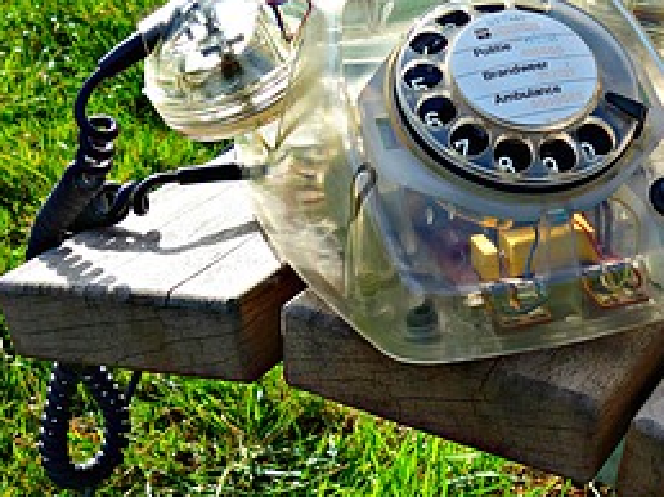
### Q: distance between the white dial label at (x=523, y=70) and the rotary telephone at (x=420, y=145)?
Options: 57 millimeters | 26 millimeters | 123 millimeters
57 millimeters

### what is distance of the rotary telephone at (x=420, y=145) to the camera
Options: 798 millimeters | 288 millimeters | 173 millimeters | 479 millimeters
798 millimeters

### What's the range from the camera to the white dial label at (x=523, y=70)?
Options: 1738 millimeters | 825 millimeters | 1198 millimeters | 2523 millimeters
825 millimeters

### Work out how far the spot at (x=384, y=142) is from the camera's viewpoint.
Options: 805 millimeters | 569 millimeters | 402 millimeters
805 millimeters

